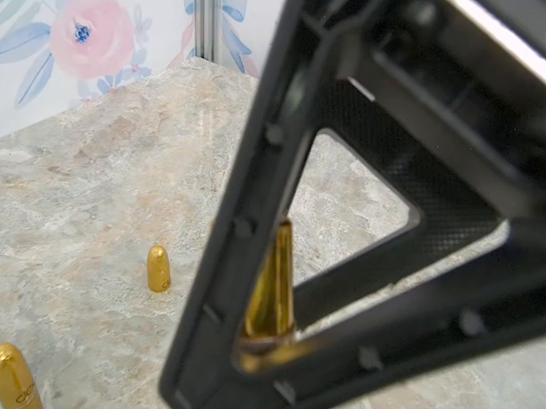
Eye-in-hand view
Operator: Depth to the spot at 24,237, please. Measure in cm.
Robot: 38.7 cm
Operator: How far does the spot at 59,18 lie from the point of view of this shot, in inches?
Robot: 20.5 in
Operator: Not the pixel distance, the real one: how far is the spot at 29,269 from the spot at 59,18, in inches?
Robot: 13.3 in
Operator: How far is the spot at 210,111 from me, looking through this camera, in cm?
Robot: 59.2 cm
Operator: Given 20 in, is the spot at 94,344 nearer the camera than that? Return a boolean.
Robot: True
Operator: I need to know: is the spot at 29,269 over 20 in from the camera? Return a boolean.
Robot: False
